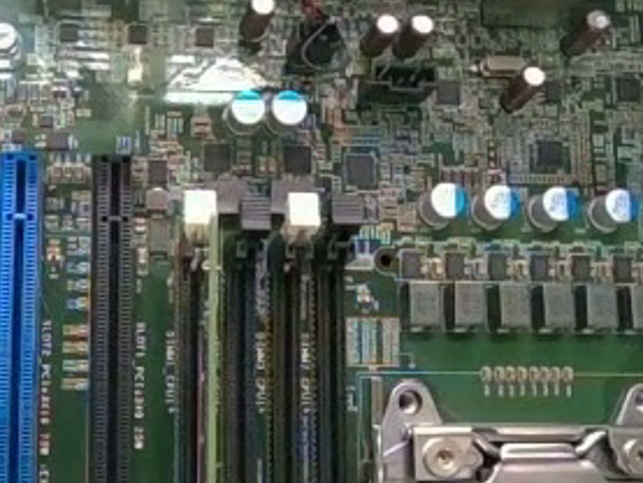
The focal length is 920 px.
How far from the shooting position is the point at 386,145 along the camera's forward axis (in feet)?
0.735

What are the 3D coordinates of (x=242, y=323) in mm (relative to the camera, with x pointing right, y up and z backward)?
(-18, -19, -206)

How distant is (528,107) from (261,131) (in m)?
0.066

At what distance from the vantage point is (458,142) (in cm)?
22.8

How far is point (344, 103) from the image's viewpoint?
224 millimetres

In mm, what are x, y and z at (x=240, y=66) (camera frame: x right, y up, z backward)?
(-20, 41, -220)

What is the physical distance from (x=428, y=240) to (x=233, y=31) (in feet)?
0.221

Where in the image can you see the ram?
(212, 451)

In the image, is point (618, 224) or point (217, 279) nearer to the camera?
point (217, 279)

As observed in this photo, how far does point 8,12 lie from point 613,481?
175 mm

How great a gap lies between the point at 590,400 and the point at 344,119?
3.42 inches

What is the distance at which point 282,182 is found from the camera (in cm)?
21.3

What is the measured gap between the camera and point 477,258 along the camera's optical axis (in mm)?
223

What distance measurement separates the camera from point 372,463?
206 mm

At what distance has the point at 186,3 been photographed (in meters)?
0.220

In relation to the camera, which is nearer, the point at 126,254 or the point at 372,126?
the point at 126,254

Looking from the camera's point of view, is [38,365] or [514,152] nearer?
[38,365]

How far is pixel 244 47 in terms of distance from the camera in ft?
0.726
